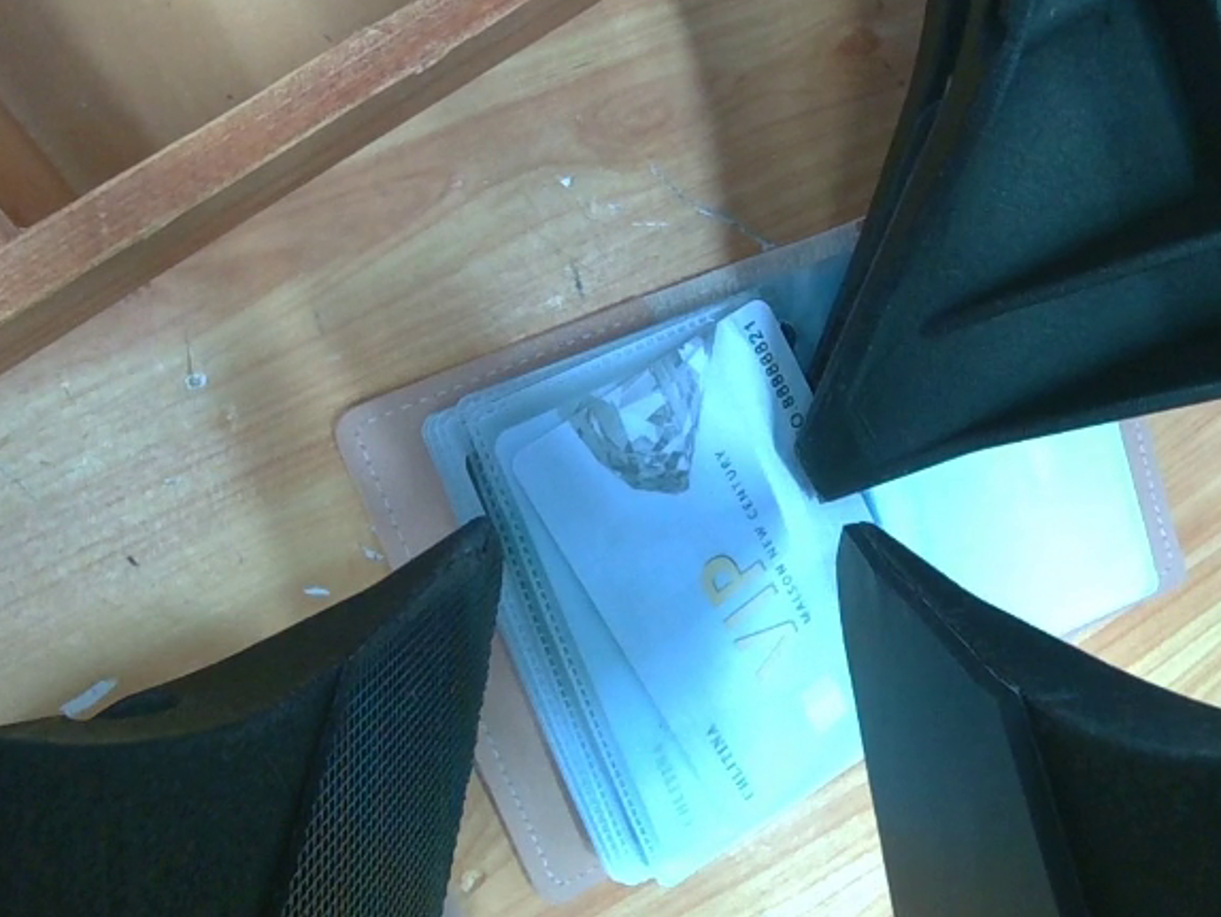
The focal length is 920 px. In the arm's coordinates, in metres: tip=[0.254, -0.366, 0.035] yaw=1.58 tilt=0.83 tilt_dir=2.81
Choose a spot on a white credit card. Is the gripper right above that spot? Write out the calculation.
White credit card: pixel (688, 522)
Going straight down, the gripper lands at: (649, 523)
Gap right in the image ≈ 0.007 m
Gap up in the image ≈ 0.000 m
Image right, in the arm's axes = (cos(yaw), sin(yaw)) = (cos(1.58), sin(1.58)) = (-0.009, 1.000)
Image up, in the arm's axes = (-sin(yaw), cos(yaw)) = (-1.000, -0.009)
Move = gap right × image right + gap up × image up = 0.007 × (-0.009, 1.000) + 0.000 × (-1.000, -0.009) = (0.000, 0.007) m
Target = tip + move = (0.254, -0.366) + (0.000, 0.007) = (0.254, -0.359) m
Length of the move = √(0.000² + 0.007²) = 0.007 m
Lined up (within 0.02 m)? 0.007 < 0.02, so yes
